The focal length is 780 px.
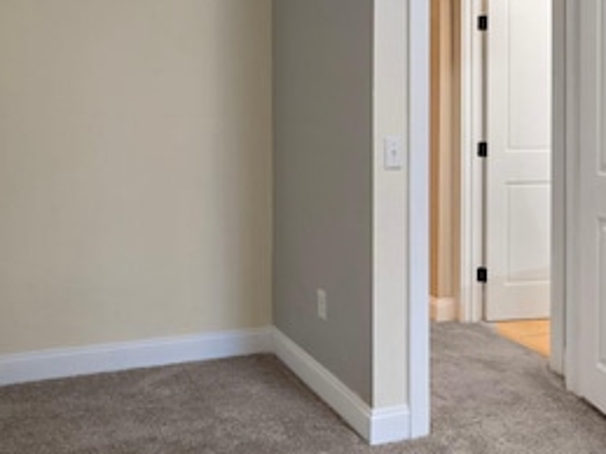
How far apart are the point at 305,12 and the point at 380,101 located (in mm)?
779

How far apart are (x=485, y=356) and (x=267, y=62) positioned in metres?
1.78

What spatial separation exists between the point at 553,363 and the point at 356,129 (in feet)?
5.05

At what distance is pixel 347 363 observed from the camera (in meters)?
3.10

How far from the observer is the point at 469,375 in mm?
3597

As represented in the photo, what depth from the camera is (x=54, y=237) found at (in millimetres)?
3502

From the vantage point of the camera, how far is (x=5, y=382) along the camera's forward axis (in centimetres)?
348

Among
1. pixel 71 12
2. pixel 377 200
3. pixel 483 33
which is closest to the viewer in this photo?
pixel 377 200

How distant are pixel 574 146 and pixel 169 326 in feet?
6.56

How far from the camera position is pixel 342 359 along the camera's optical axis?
3.14m

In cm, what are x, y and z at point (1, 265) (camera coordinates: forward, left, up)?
(344, 131, -16)

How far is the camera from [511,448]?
9.40 ft

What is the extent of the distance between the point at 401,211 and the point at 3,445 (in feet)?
5.42

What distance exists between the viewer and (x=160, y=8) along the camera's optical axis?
11.5 feet

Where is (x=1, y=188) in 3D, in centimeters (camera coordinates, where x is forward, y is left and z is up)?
(339, 130, 17)

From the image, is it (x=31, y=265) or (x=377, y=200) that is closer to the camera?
(x=377, y=200)

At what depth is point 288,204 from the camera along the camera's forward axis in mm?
3631

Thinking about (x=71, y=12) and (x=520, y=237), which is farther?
(x=520, y=237)

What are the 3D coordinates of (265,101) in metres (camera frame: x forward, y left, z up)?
(3.74, 0.18, 0.61)

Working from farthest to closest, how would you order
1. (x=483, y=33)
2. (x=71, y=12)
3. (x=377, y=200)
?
(x=483, y=33), (x=71, y=12), (x=377, y=200)

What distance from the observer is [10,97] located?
10.9 ft

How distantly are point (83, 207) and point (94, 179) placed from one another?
0.44ft

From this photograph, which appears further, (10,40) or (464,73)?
(464,73)
